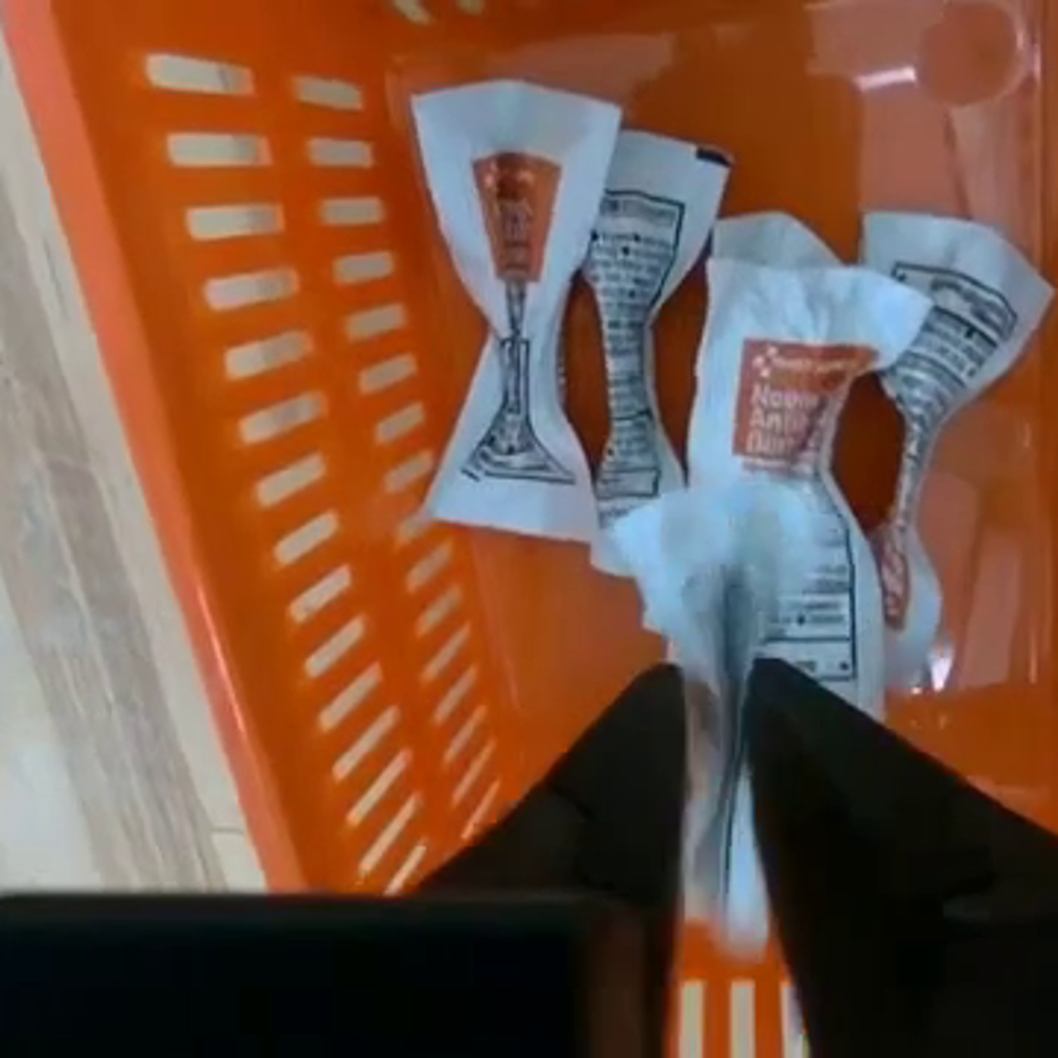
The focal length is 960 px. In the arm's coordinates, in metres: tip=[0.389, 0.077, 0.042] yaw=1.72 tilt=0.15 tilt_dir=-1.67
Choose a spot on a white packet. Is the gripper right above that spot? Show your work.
White packet: at (768, 498)
Spot straight below the gripper: (715, 644)
Error right in the picture ~ 0.006 m
Error up in the picture ~ 0.018 m
Picture right, in the arm's axes = (cos(yaw), sin(yaw)) = (cos(1.72), sin(1.72)) = (-0.149, 0.989)
Picture up, in the arm's axes = (-sin(yaw), cos(yaw)) = (-0.989, -0.149)
Move = error right * picture right + error up * picture up = 0.006 * (-0.149, 0.989) + 0.018 * (-0.989, -0.149) = (-0.019, 0.003) m
Target = tip + move = (0.389, 0.077) + (-0.019, 0.003) = (0.370, 0.080) m
Distance to move = sqrt((-0.019)**2 + 0.003**2) = 0.019 m
Lined up (within 0.02 m)? 0.019 < 0.02, so yes
